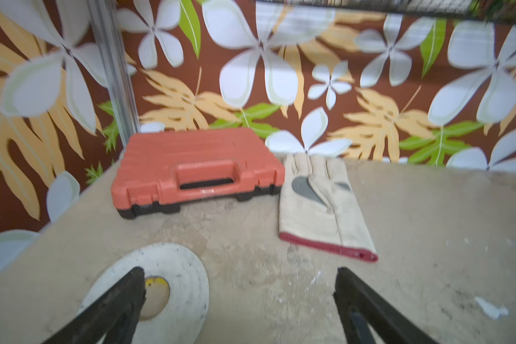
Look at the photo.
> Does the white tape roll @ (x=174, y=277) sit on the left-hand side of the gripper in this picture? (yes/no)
yes
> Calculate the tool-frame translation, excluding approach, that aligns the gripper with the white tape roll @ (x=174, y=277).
left: 2.9 inches; down: 4.2 inches
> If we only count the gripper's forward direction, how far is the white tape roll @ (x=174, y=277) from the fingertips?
~3.1 inches
